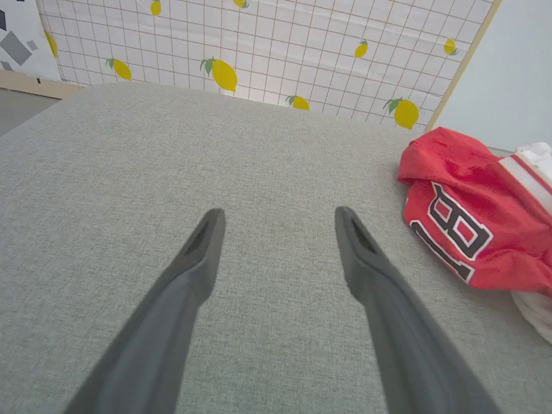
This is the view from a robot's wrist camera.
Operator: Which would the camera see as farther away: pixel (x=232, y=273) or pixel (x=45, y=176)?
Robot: Pixel (x=45, y=176)
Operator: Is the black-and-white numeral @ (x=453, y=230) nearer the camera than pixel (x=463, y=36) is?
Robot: Yes
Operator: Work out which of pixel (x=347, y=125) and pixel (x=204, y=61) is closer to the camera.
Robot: Pixel (x=347, y=125)
